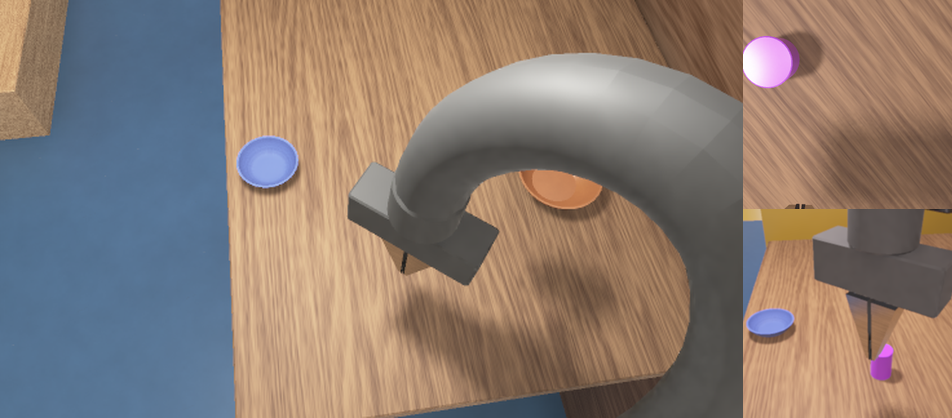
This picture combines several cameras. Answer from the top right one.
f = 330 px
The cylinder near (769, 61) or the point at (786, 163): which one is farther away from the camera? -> the point at (786, 163)
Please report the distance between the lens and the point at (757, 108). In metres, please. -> 0.254 metres
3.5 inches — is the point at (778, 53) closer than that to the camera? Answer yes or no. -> no
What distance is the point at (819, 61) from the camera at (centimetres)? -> 25.0 centimetres
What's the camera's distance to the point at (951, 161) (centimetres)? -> 26.9 centimetres
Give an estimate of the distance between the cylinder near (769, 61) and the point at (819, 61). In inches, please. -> 2.2 inches
